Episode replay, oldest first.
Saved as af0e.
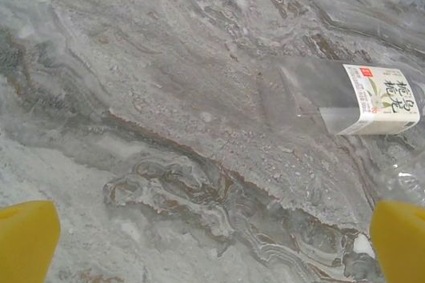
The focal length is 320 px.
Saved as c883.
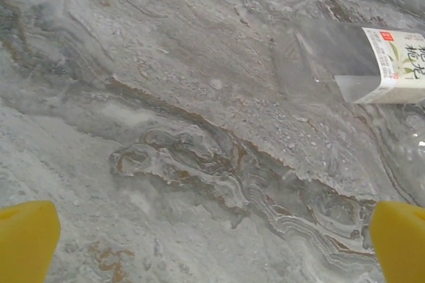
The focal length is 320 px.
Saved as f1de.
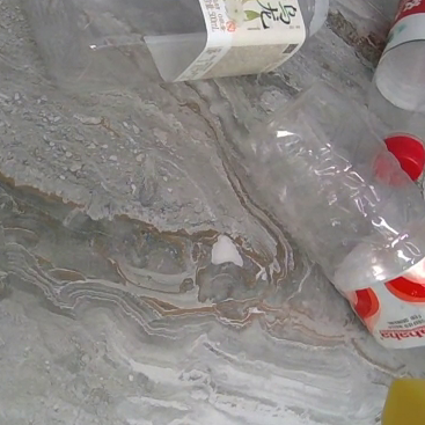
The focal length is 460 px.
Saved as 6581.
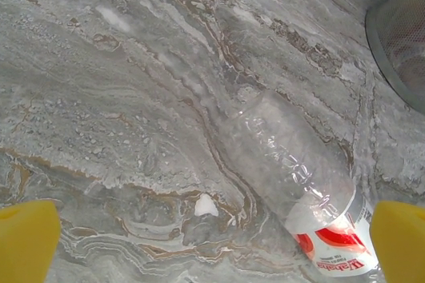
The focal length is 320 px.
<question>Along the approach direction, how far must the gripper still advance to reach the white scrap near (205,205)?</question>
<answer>Around 4.9 inches to go.</answer>
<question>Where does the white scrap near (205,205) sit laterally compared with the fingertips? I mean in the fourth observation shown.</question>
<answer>Maybe 0.2 inches to the left.</answer>
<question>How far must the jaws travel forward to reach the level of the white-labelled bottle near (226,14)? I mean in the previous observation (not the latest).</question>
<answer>Approx. 7.7 inches.</answer>
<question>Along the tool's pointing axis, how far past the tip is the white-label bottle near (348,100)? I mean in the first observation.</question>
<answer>The white-label bottle near (348,100): 7.6 inches.</answer>
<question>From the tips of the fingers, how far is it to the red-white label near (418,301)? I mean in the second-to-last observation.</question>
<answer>Something like 8.2 inches.</answer>
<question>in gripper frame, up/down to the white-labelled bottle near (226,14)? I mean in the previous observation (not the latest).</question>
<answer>That's 2.9 inches up, gripper frame.</answer>
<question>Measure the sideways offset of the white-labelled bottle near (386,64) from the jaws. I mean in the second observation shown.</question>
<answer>6.0 inches to the right or so.</answer>
